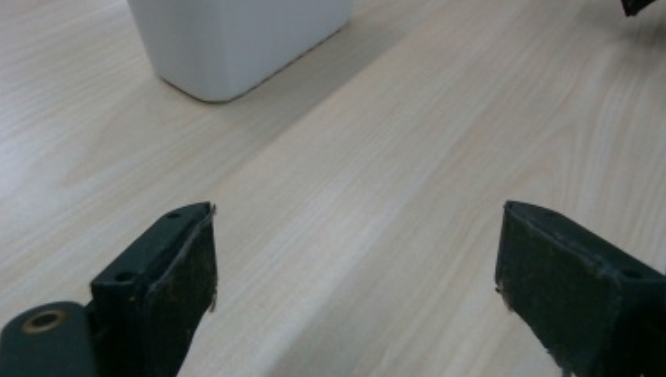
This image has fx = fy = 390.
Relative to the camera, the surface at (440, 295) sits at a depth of 0.161 m.
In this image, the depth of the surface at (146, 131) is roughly 0.209 m.
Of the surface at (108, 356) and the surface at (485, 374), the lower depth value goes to the surface at (108, 356).
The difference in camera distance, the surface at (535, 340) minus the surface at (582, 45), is -0.147 m.
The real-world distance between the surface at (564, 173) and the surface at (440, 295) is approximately 0.108 m.
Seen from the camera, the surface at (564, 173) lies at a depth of 0.211 m.
